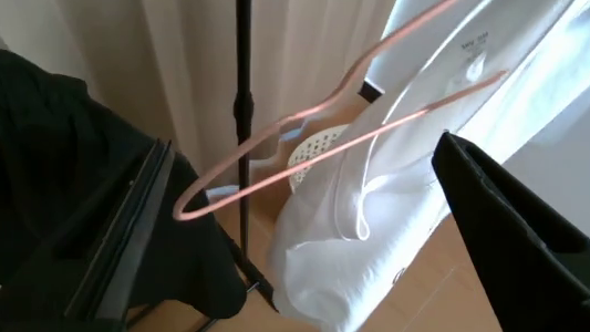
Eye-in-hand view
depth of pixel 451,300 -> About 125.5 centimetres
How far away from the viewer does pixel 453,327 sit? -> About 120.2 centimetres
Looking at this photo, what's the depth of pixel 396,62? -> About 152.6 centimetres
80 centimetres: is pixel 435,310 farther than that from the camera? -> Yes
